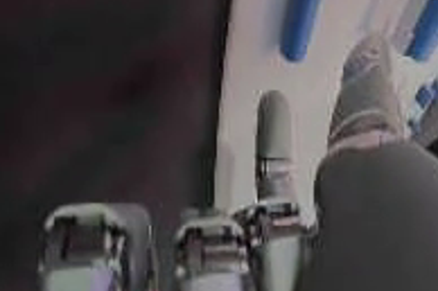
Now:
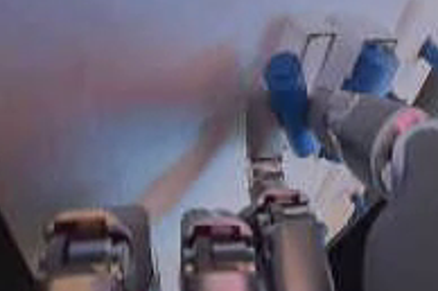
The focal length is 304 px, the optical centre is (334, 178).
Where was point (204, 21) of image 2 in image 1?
out of view
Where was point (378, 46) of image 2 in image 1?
out of view
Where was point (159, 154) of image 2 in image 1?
[318, 14]
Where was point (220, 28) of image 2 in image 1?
out of view
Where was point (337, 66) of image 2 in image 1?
out of view
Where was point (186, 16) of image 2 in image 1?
out of view
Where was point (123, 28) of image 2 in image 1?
out of view
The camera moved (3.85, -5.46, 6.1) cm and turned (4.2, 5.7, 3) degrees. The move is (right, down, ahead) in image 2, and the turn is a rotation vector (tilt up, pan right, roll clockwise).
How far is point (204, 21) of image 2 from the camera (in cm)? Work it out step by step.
Same point in image 1: out of view, so can't triangulate
Estimated depth ≈ 9.0 cm
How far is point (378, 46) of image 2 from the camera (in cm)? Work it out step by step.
Same point in image 1: out of view, so can't triangulate
Estimated depth ≈ 15.2 cm
